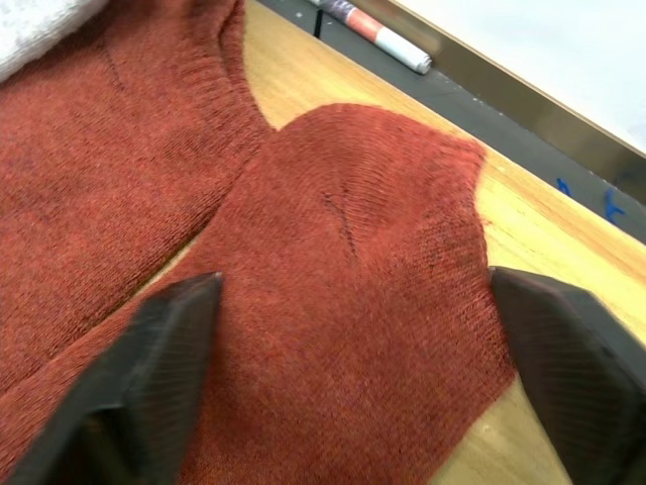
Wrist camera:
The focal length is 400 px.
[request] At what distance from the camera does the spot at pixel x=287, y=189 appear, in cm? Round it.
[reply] Somewhere near 11 cm.
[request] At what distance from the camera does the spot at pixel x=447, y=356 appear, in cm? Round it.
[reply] Somewhere near 9 cm.
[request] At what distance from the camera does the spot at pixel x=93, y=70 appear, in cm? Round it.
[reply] Somewhere near 12 cm.
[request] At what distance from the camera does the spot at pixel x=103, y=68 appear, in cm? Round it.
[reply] Somewhere near 12 cm.
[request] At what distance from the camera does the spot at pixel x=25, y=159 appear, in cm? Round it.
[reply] Somewhere near 11 cm.
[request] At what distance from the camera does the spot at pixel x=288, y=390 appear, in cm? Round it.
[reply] Somewhere near 9 cm.
